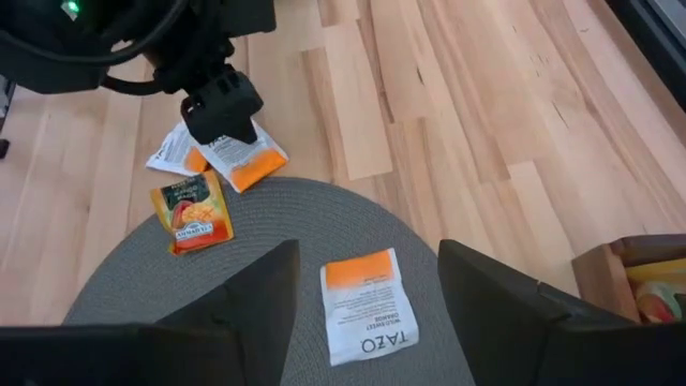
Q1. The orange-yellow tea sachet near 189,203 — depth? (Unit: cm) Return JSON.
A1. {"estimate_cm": 33.3}

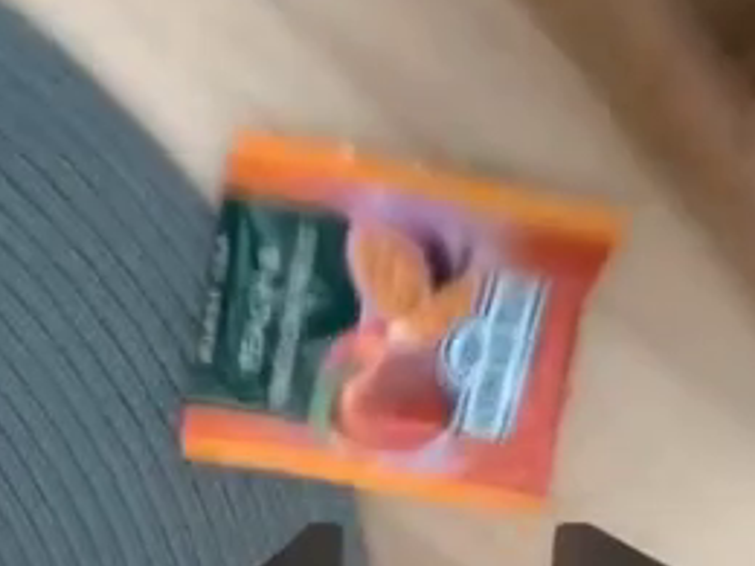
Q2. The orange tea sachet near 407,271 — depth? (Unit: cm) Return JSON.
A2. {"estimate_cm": 18.3}

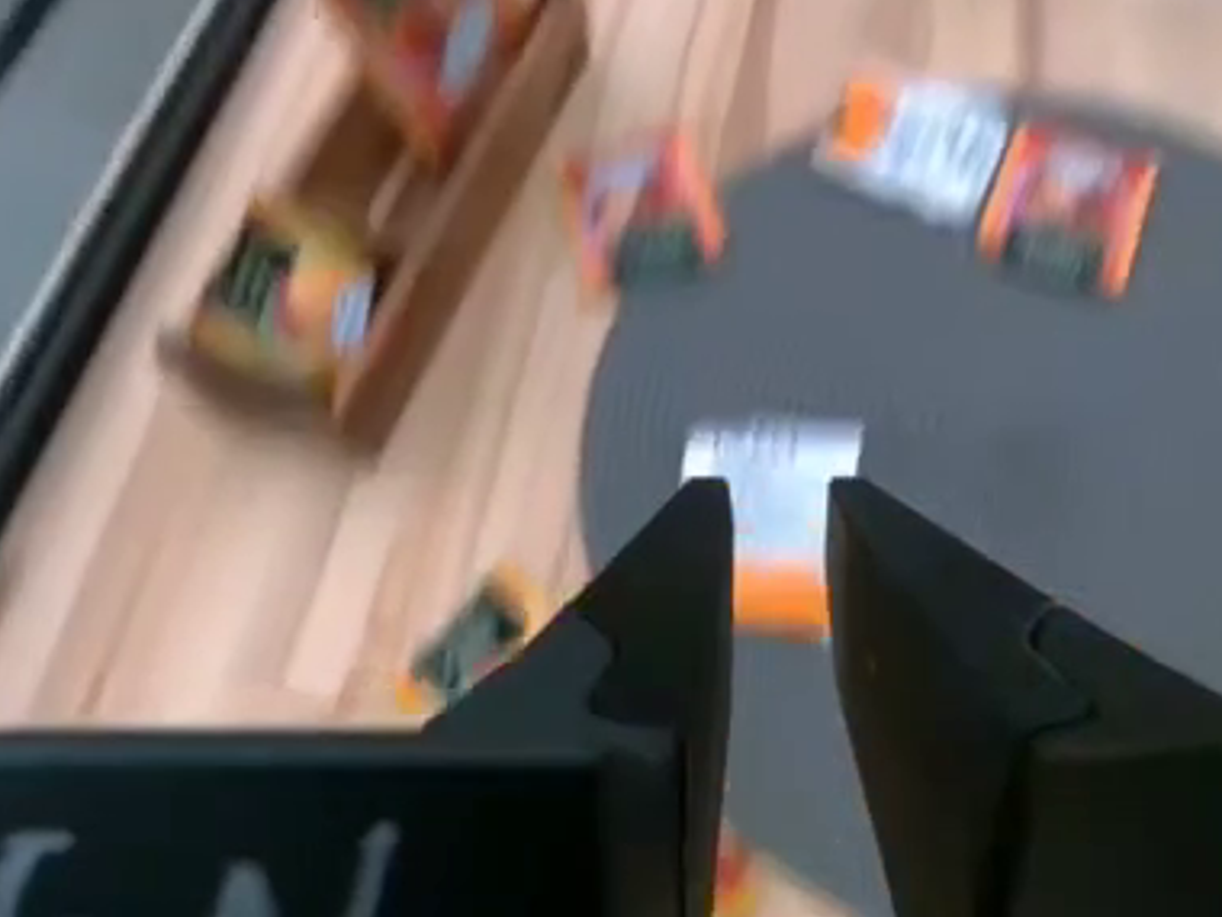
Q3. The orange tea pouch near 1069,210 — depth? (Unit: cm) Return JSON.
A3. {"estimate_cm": 46.5}

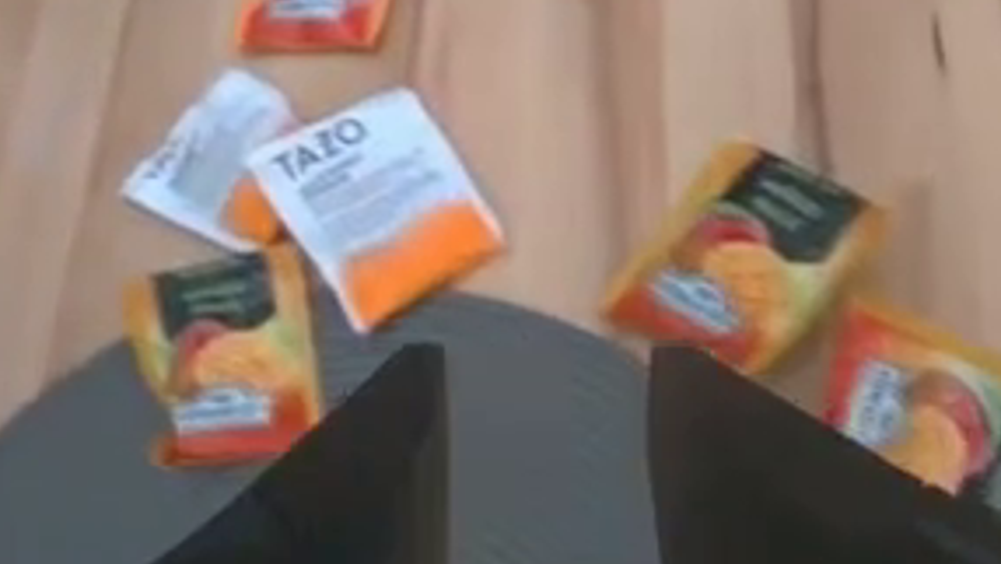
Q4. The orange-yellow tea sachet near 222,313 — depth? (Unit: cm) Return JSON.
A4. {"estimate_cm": 40.1}

